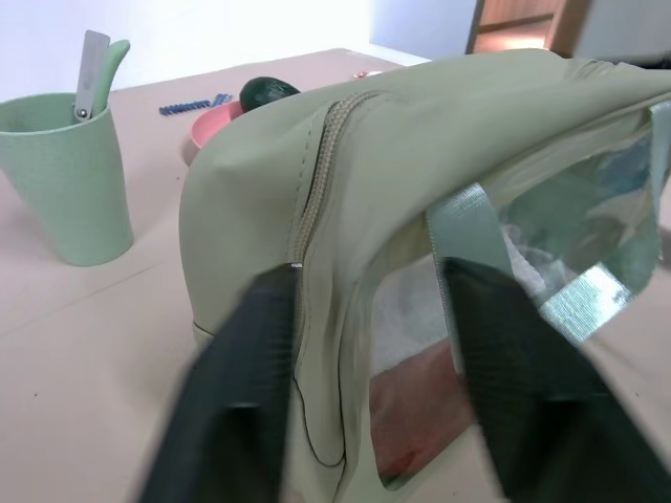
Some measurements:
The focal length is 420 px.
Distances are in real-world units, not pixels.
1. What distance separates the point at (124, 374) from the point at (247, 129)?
17.0 cm
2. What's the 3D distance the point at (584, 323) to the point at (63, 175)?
31.8 cm
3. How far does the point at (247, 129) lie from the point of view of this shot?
13.7 cm
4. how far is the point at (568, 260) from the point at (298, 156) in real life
13.8 cm
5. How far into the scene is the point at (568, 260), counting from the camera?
18.7 cm
